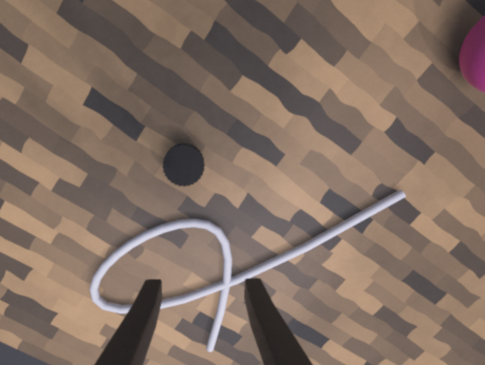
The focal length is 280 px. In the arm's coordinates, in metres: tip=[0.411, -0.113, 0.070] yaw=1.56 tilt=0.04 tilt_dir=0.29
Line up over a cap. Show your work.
Cap: pixel (183, 164)
Spot straight below the gripper: (202, 230)
Gap right in the picture ≈ -0.013 m
Gap up in the picture ≈ 0.056 m
Picture right, in the arm's axes = (cos(yaw), sin(yaw)) = (cos(1.56), sin(1.56)) = (0.011, 1.000)
Picture up, in the arm's axes = (-sin(yaw), cos(yaw)) = (-1.000, 0.011)
Move = gap right × picture right + gap up × picture up = -0.013 × (0.011, 1.000) + 0.056 × (-1.000, 0.011) = (-0.056, -0.012) m
New position = tip + move = (0.411, -0.113) + (-0.056, -0.012) = (0.355, -0.125) m
Distance to move = √((-0.056)² + (-0.012)²) = 0.057 m
Lined up before the move (within 0.02 m)? 0.057 ≥ 0.02, so no
